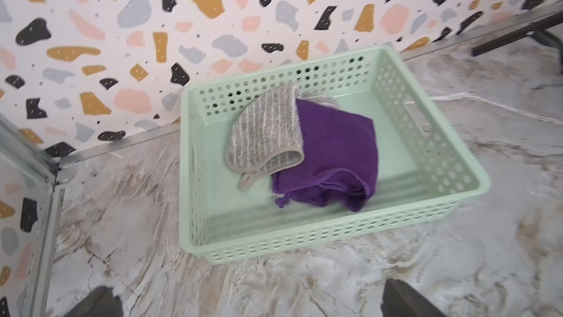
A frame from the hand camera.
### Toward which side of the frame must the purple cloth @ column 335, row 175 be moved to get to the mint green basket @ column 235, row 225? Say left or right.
Left

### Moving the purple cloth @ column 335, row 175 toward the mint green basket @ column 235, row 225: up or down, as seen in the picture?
Down

